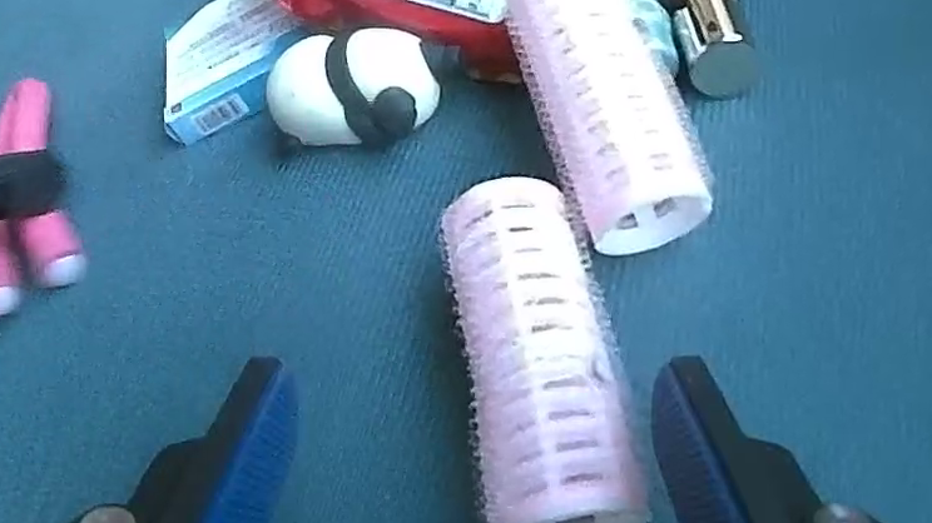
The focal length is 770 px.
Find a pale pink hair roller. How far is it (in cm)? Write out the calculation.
Location: (545, 362)
Opposite edges: (470, 380), (616, 350)
Size in pixels = sqrt((616 - 470)**2 + (380 - 350)**2) = 149 px
Real size ~ 2.5 cm
Distance = focal length * real size / size in pixels = 770 * 2.5 / 149 = 12.9 cm
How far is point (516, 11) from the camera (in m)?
0.177
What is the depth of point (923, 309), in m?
0.130
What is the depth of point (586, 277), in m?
0.139
